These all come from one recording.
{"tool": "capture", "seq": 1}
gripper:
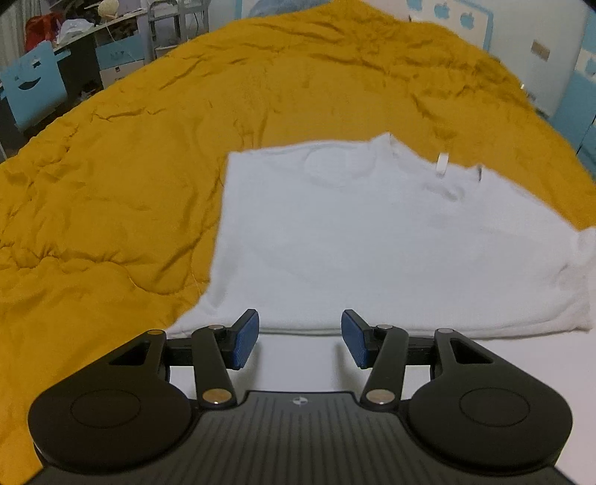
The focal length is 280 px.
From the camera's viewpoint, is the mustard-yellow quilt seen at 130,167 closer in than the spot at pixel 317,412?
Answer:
No.
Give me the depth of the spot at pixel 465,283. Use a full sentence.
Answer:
The range from the camera to the spot at pixel 465,283 is 8.5 inches.
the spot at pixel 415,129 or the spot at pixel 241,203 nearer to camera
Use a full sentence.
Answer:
Checking the spot at pixel 415,129 against the spot at pixel 241,203, the one with less depth is the spot at pixel 241,203.
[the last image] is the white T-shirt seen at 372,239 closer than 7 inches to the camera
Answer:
No.
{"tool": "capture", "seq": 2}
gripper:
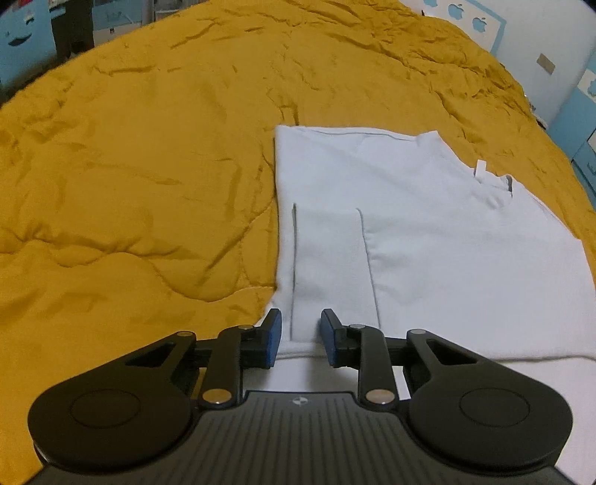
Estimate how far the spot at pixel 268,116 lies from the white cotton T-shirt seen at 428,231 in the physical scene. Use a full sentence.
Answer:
Measured point to point, the white cotton T-shirt seen at 428,231 and the spot at pixel 268,116 are 8.0 inches apart.
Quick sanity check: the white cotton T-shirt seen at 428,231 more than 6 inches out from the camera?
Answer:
Yes.
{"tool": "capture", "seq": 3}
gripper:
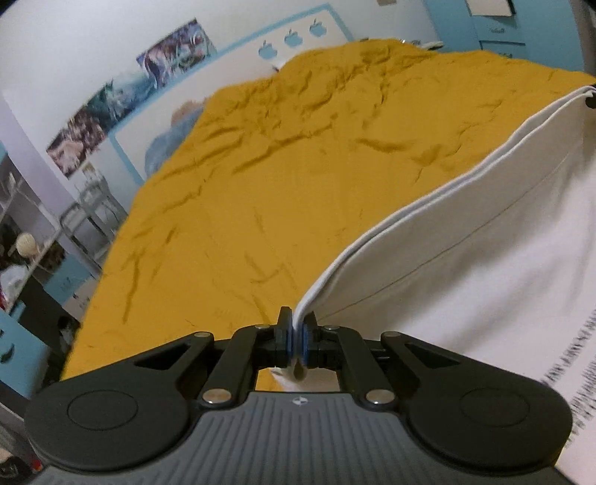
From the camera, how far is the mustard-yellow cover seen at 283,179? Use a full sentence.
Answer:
The mustard-yellow cover seen at 283,179 lies at roughly 20.0 inches from the camera.
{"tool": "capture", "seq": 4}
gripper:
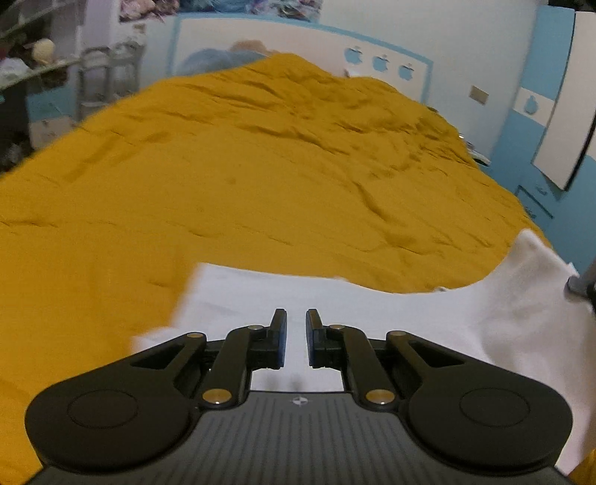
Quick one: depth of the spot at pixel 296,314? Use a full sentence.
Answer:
Measured from the camera, the spot at pixel 296,314 is 10.3 inches away.
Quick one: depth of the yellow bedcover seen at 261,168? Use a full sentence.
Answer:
The range from the camera to the yellow bedcover seen at 261,168 is 20.4 inches.
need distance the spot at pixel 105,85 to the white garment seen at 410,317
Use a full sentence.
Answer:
The 3D distance between the spot at pixel 105,85 and the white garment seen at 410,317 comes to 69.2 inches.
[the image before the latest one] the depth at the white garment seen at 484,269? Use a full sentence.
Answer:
The camera is separated from the white garment seen at 484,269 by 6.6 inches.
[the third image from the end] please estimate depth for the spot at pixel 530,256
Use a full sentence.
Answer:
Seen from the camera, the spot at pixel 530,256 lies at a depth of 9.5 inches.
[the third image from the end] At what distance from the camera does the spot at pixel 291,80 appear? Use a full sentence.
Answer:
The spot at pixel 291,80 lies at roughly 13.8 inches from the camera.
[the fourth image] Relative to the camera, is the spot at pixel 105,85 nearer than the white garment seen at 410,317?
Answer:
No.
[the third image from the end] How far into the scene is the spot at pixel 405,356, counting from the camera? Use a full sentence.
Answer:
The camera sees the spot at pixel 405,356 at a depth of 3.6 inches.
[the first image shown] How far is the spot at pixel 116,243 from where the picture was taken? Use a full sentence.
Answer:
The camera's distance to the spot at pixel 116,243 comes out to 8.7 inches.
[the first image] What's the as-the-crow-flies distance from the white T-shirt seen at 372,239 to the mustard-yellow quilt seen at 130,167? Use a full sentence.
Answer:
The vector from the white T-shirt seen at 372,239 to the mustard-yellow quilt seen at 130,167 has a length of 11.7 inches.
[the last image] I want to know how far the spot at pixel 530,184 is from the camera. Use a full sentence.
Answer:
The scene depth at the spot at pixel 530,184 is 54.6 inches.
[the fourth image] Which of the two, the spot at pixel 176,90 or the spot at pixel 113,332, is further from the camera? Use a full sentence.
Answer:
Looking at the spot at pixel 176,90 and the spot at pixel 113,332, the one further back is the spot at pixel 176,90.
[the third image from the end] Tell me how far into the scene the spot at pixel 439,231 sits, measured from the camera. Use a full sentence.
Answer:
Relative to the camera, the spot at pixel 439,231 sits at a depth of 8.7 inches.
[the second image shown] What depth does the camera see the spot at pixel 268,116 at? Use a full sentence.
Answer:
The spot at pixel 268,116 is at a depth of 11.0 inches.
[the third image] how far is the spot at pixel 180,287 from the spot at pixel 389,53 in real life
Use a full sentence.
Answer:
The actual distance between the spot at pixel 389,53 and the spot at pixel 180,287 is close to 50.4 inches.
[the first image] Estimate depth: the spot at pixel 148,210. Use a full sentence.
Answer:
The spot at pixel 148,210 lies at roughly 9.8 inches from the camera.
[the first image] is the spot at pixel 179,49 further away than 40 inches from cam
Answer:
No.
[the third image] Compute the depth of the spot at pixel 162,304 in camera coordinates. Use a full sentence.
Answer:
Relative to the camera, the spot at pixel 162,304 sits at a depth of 15.1 inches.
